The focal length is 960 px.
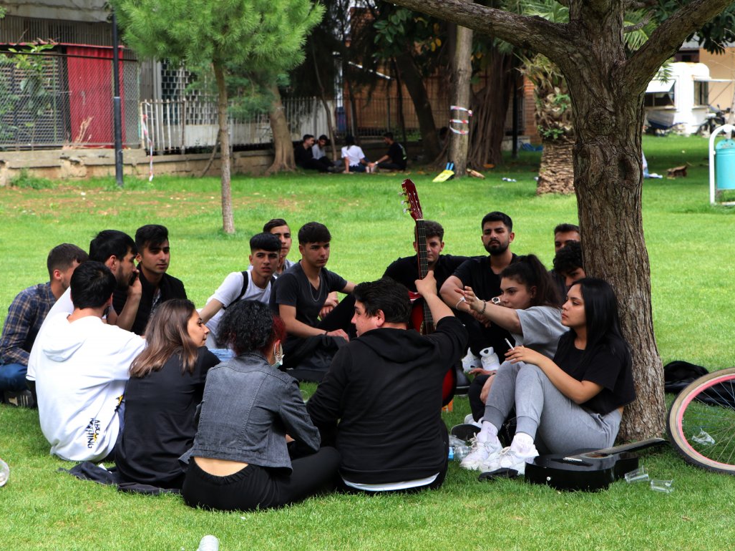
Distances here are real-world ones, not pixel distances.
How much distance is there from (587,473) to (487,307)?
1.23m

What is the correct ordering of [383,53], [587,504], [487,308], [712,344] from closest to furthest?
[587,504]
[487,308]
[712,344]
[383,53]

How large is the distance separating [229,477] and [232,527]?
0.23 metres

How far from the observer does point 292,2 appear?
13.5 m

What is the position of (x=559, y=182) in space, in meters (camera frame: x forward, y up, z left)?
(19.05, 1.84, -3.81)

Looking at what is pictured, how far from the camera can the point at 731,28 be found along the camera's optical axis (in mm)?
22413

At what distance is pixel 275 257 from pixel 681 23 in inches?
135

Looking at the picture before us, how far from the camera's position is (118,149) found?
20.0 metres

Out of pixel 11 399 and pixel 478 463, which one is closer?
pixel 478 463

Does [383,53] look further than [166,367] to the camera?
Yes

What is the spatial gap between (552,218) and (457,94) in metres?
7.52

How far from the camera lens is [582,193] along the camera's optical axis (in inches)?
220

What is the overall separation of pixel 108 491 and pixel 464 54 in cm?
1911

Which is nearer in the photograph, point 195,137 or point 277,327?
point 277,327

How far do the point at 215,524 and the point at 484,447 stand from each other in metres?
1.61

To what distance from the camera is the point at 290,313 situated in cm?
720

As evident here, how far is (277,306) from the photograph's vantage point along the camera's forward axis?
7.32m

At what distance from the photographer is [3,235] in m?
14.6

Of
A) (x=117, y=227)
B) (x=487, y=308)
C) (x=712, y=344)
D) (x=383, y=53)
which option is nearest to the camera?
(x=487, y=308)

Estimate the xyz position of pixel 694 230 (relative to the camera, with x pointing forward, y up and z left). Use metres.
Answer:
(14.57, 0.69, -4.96)

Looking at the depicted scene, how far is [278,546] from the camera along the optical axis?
412 centimetres

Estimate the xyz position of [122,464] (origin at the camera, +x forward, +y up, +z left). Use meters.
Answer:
(4.97, -0.98, 1.28)

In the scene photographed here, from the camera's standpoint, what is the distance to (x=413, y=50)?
93.3 feet
